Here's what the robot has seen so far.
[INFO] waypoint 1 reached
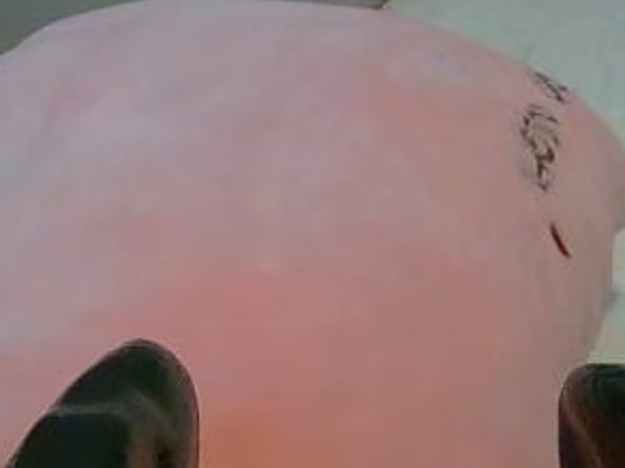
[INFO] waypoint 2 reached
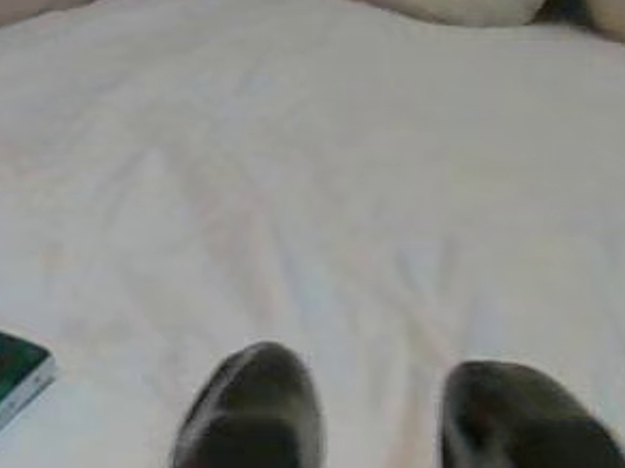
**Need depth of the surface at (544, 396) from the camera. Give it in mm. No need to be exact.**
85 mm

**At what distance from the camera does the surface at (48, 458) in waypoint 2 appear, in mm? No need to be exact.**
294 mm

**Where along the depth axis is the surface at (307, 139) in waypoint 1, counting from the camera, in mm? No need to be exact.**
226 mm

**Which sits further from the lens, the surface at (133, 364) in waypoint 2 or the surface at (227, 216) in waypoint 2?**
The surface at (227, 216) in waypoint 2

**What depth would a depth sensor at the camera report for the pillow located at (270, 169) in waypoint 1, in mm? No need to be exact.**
209 mm

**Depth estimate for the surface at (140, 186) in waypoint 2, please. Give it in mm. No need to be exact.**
519 mm

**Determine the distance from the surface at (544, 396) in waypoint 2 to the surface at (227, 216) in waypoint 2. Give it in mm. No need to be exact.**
419 mm

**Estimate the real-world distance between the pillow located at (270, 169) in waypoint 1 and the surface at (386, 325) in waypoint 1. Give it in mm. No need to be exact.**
55 mm

